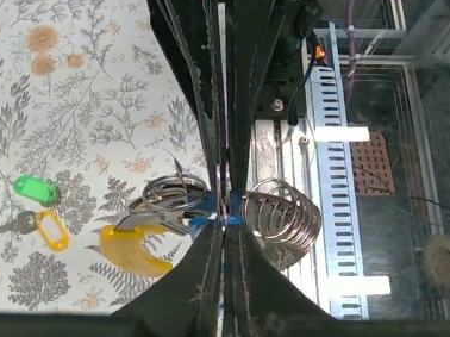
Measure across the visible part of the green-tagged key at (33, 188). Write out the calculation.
True size ≈ 5.2 cm
Opposite edges: (16, 181), (58, 198)
Size in the image = √((58 − 16)² + (198 − 181)²) = 45 px
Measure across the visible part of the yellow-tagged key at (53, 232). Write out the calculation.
True size ≈ 5.0 cm
Opposite edges: (41, 212), (64, 250)
Size in the image = √((64 − 41)² + (250 − 212)²) = 44 px
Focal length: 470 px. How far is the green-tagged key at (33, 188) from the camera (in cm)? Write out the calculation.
Distance from the camera = focal length × true size / size in the image = 470 × 5.2 / 45 = 54.3 cm
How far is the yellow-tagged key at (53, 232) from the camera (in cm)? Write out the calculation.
Distance from the camera = focal length × true size / size in the image = 470 × 5.0 / 44 = 53.4 cm
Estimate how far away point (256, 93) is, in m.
0.142
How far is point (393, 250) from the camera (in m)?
0.507
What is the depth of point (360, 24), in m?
0.615
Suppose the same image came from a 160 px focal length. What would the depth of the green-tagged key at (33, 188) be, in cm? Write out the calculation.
Distance from the camera = focal length × true size / size in the image = 160 × 5.2 / 45 = 18.5 cm
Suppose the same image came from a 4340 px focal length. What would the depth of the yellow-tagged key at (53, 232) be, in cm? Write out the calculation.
Distance from the camera = focal length × true size / size in the image = 4340 × 5.0 / 44 = 493.2 cm
